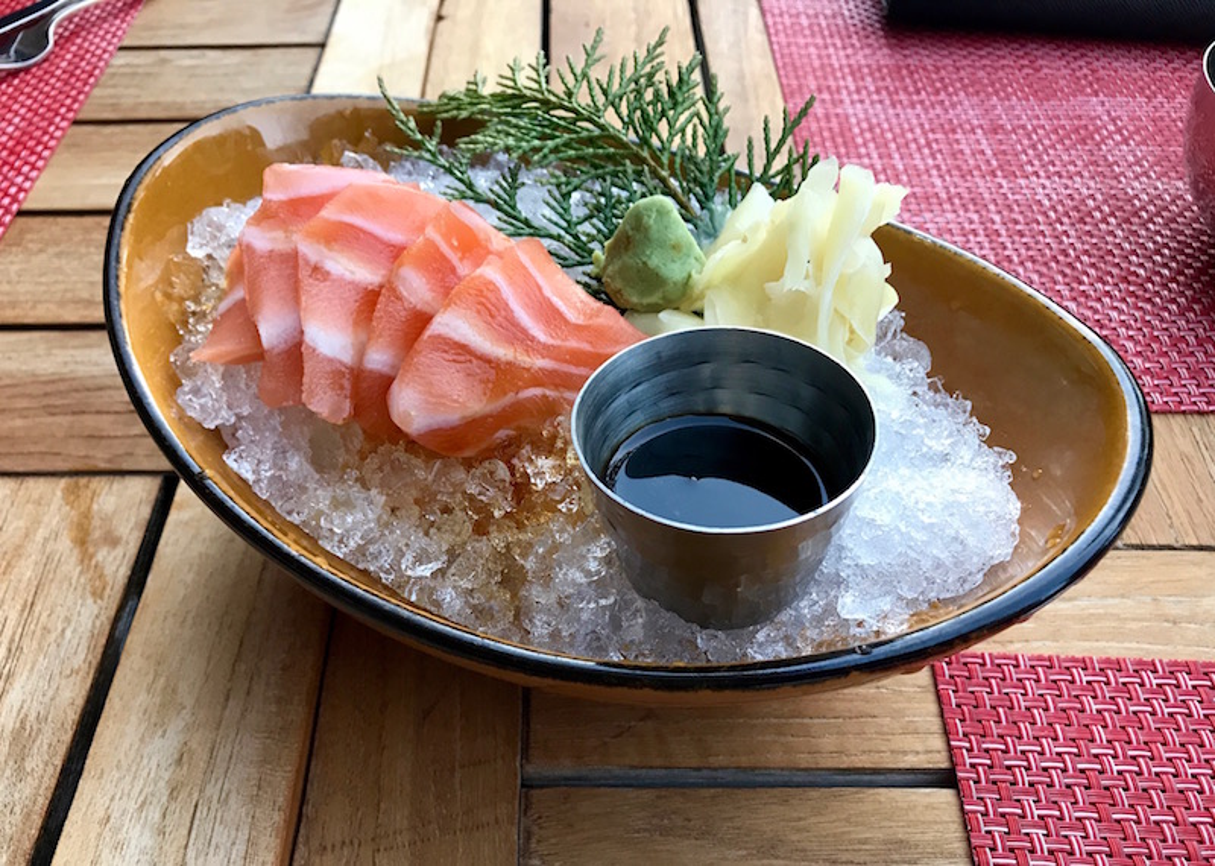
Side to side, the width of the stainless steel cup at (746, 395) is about 5.9 cm.
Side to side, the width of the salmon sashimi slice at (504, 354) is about 3.4 cm.
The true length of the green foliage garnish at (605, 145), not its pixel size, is 10.6 cm.
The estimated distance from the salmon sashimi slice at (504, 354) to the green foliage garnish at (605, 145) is 9.3 cm.
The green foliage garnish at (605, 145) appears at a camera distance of 39.7 cm.
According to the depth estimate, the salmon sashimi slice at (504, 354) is 32.7 cm from the camera.
